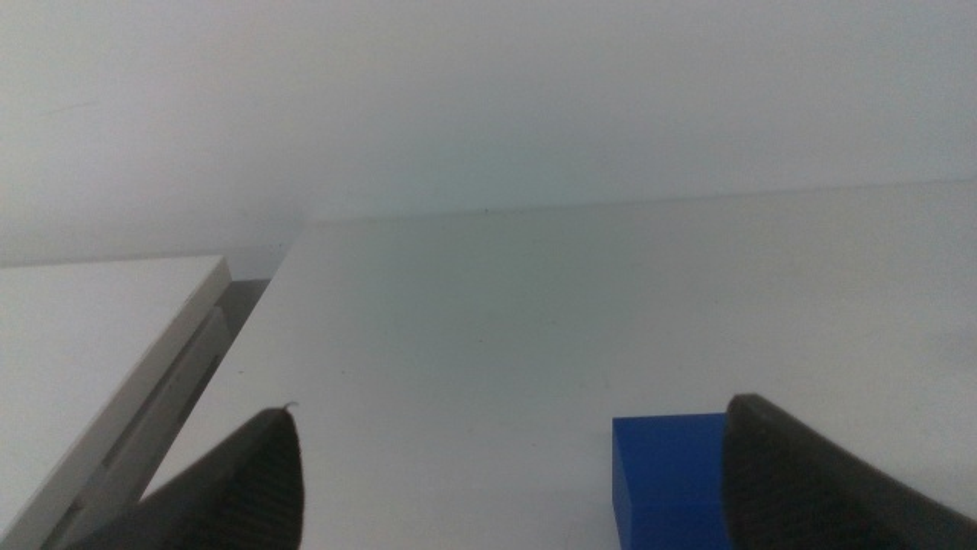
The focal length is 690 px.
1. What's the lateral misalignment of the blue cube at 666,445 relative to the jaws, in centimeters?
right: 7.1 centimeters
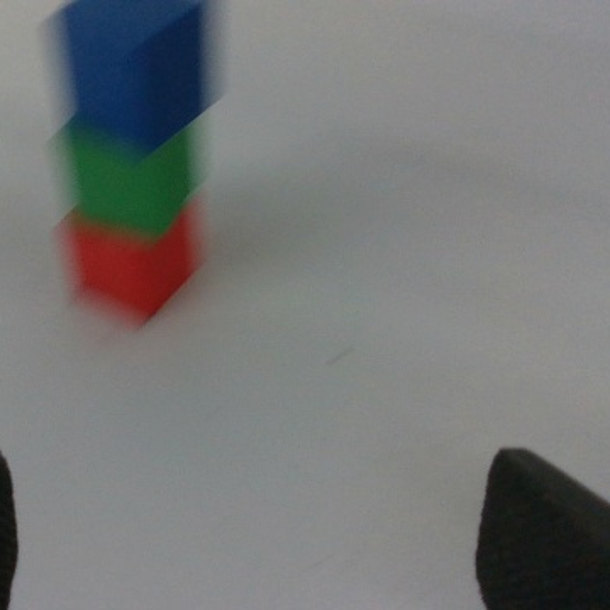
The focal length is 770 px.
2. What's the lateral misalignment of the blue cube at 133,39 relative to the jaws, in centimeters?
left: 3.7 centimeters
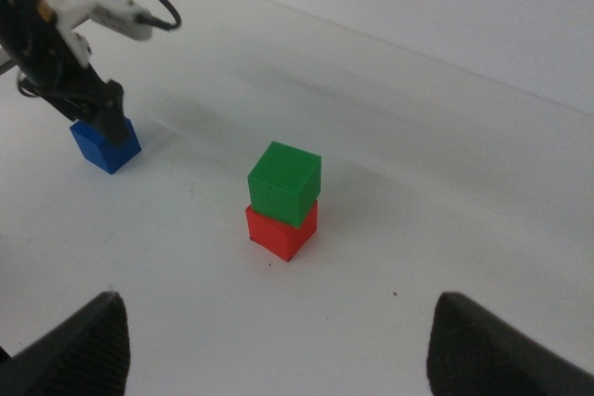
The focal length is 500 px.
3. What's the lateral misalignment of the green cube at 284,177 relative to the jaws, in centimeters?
right: 2.1 centimeters
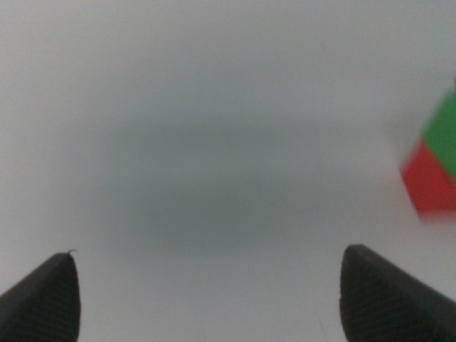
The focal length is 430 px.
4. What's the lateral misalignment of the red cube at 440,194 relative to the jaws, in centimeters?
right: 21.2 centimeters
